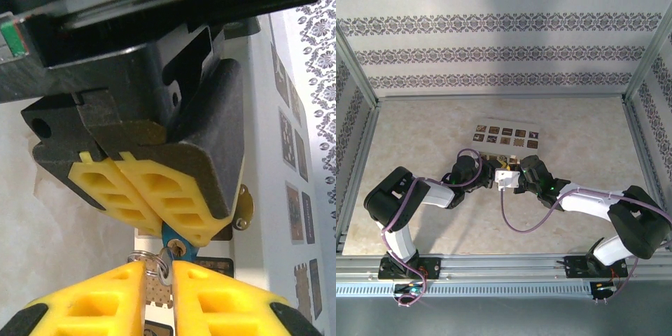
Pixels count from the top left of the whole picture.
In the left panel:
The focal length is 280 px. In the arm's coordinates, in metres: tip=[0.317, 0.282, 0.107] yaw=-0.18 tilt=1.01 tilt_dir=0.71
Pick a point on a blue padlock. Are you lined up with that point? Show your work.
Blue padlock: pixel (192, 252)
Where the gripper would land if lowered vertically: (42, 263)
Error right in the picture ≈ 0.023 m
Error up in the picture ≈ 0.007 m
Picture right, in the arm's axes = (cos(yaw), sin(yaw)) = (cos(-0.18), sin(-0.18)) = (0.984, -0.179)
Picture up, in the arm's axes = (-sin(yaw), cos(yaw)) = (0.179, 0.984)
Move = error right × picture right + error up × picture up = 0.023 × (0.984, -0.179) + 0.007 × (0.179, 0.984) = (0.024, 0.003) m
New position = tip + move = (0.317, 0.282) + (0.024, 0.003) = (0.341, 0.285) m
Distance to move = √(0.024² + 0.003²) = 0.024 m
Lined up (within 0.02 m)? 0.024 ≥ 0.02, so no
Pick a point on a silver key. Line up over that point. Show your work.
Silver key: pixel (165, 267)
Where the gripper would land if lowered vertically: (42, 263)
Error right in the picture ≈ 0.013 m
Error up in the picture ≈ 0.001 m
Picture right, in the arm's axes = (cos(yaw), sin(yaw)) = (cos(-0.18), sin(-0.18)) = (0.984, -0.179)
Picture up, in the arm's axes = (-sin(yaw), cos(yaw)) = (0.179, 0.984)
Move = error right × picture right + error up × picture up = 0.013 × (0.984, -0.179) + 0.001 × (0.179, 0.984) = (0.013, -0.001) m
New position = tip + move = (0.317, 0.282) + (0.013, -0.001) = (0.330, 0.281) m
Distance to move = √(0.013² + (-0.001)²) = 0.013 m
Lined up before the move (within 0.02 m)? 0.013 < 0.02, so yes
